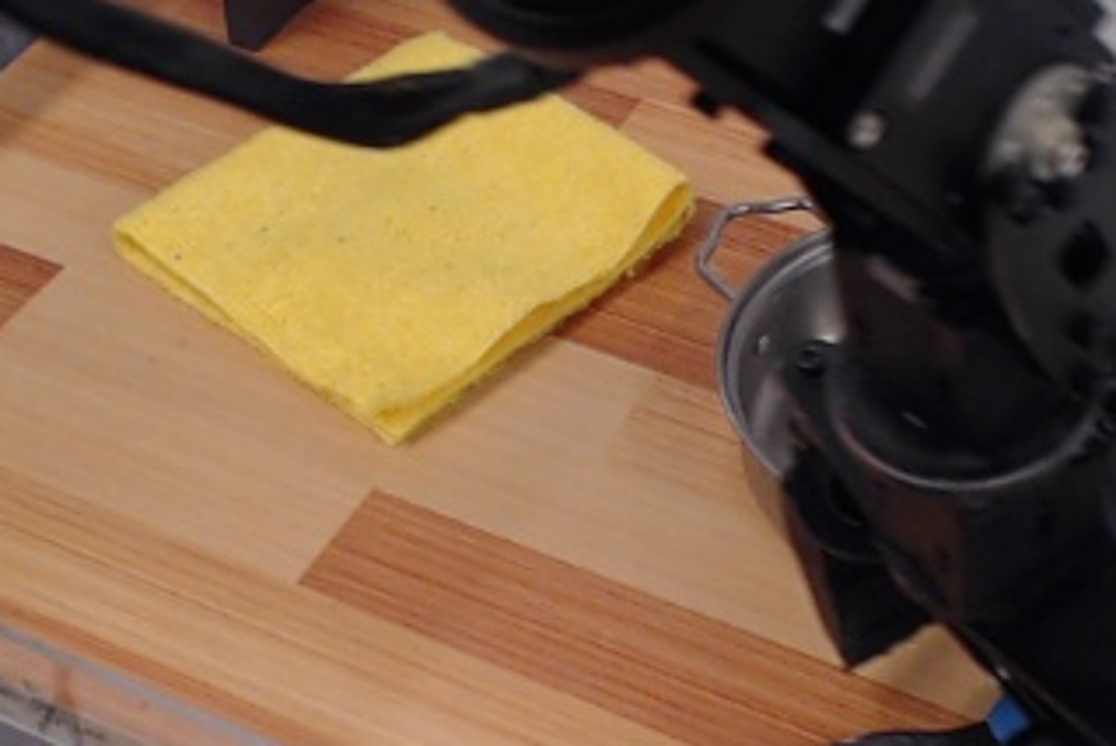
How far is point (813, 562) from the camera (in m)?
0.390
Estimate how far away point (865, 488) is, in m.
0.359
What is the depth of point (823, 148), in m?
0.224
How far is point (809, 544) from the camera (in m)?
0.385
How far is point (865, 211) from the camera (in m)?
0.291
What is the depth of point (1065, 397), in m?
0.292
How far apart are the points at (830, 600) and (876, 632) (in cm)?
2.1
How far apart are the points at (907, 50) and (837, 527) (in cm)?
16.2
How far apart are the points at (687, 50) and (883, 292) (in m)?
0.102
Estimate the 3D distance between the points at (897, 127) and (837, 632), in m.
0.192
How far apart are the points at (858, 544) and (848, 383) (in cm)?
7.5
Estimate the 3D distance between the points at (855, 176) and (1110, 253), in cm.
6.0
